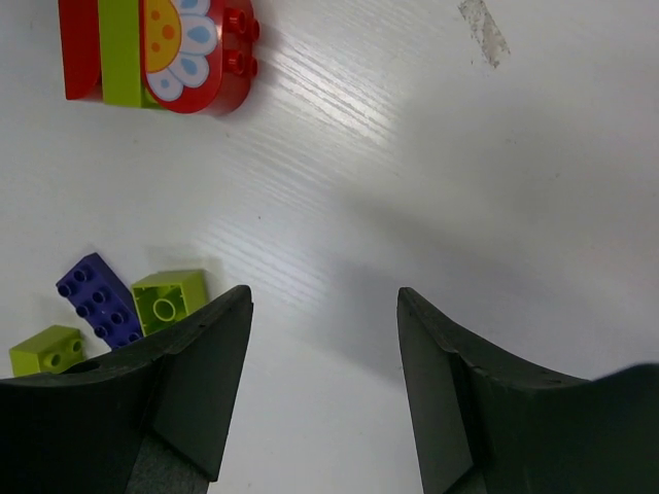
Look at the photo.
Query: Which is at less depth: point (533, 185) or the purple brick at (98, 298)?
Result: Point (533, 185), it seems.
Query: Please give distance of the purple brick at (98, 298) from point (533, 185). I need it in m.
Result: About 0.244 meters apart.
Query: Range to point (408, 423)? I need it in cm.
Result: About 23.3 centimeters.
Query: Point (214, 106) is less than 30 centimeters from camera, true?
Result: Yes
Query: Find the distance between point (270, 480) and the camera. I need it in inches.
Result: Roughly 10.4 inches from the viewpoint.
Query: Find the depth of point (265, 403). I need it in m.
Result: The depth is 0.247 meters.
